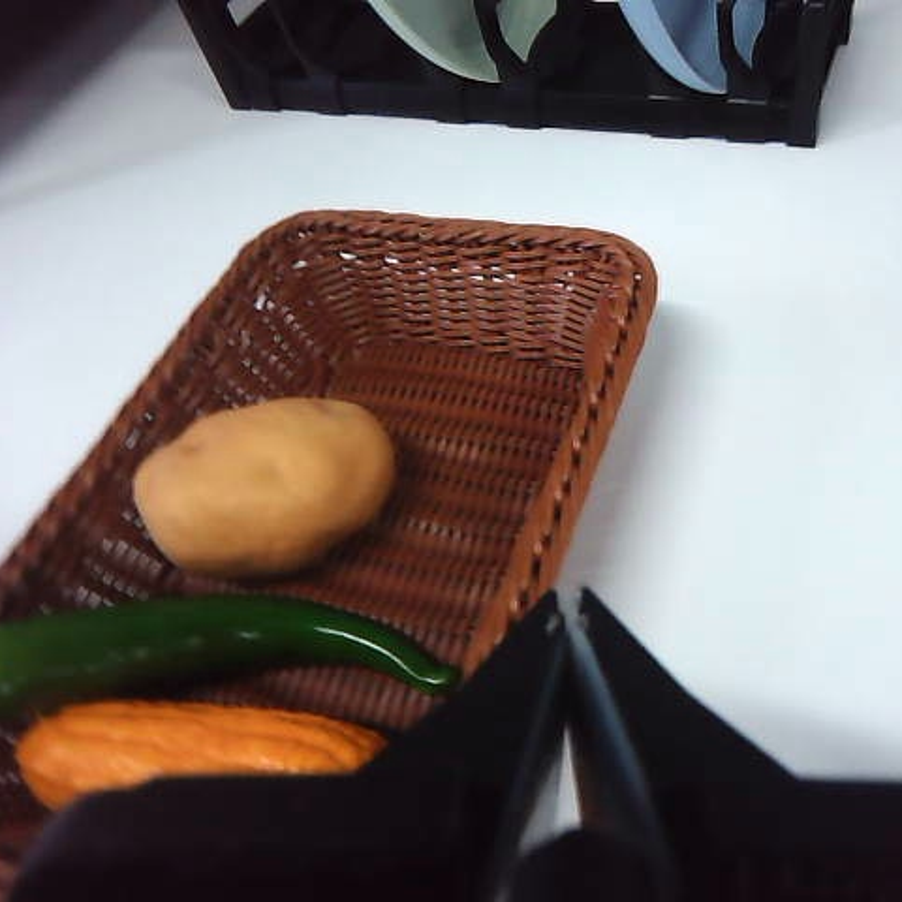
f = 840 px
Splitting the image down the middle and listing items per half, on which half's list, left or right, does the tan potato appear? -> left
Sliding a ruler held flat across the picture from its top edge downward, which of the dark green cucumber or the tan potato does the ruler reach first? -> the tan potato
